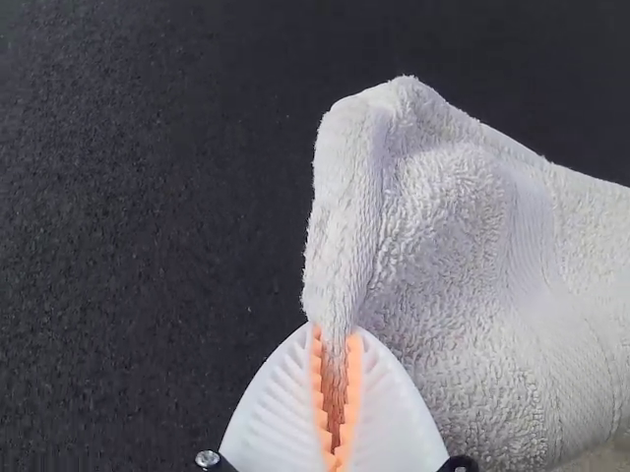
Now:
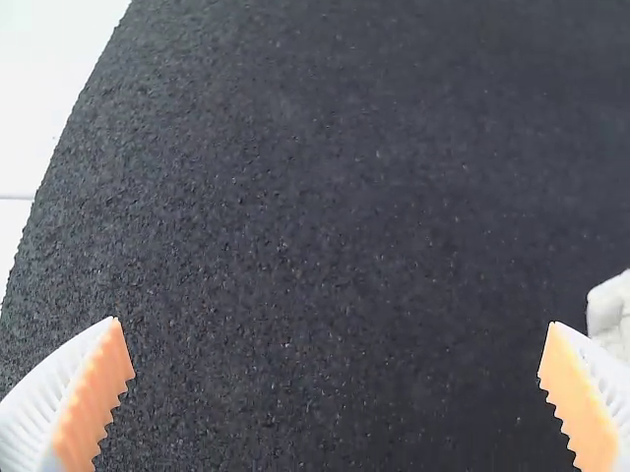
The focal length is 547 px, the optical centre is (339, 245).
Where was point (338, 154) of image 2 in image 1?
[114, 254]
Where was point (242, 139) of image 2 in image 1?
[26, 254]
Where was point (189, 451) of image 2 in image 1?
out of view
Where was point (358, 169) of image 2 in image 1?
[136, 269]
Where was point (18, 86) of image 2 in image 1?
out of view
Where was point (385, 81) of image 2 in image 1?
[165, 137]
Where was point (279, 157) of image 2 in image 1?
[59, 271]
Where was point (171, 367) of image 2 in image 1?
out of view
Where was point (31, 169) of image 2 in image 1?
out of view
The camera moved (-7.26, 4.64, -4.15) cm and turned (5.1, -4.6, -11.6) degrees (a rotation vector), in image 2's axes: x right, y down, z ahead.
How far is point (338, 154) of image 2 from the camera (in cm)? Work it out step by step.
In image 1: (114, 254)
Lens distortion: too large to triangulate
Depth by eye ≈ 24.6 cm
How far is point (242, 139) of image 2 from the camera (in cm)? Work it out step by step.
In image 1: (26, 254)
Lens distortion: too large to triangulate
Depth by eye ≈ 24.9 cm
